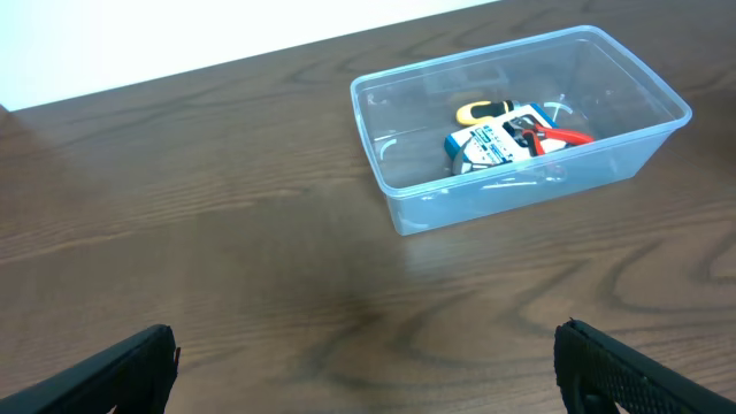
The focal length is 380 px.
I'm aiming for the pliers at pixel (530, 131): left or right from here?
right
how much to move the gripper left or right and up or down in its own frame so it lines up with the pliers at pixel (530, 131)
right 19.2 cm; down 4.3 cm
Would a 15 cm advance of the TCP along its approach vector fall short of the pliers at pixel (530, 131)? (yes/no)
yes
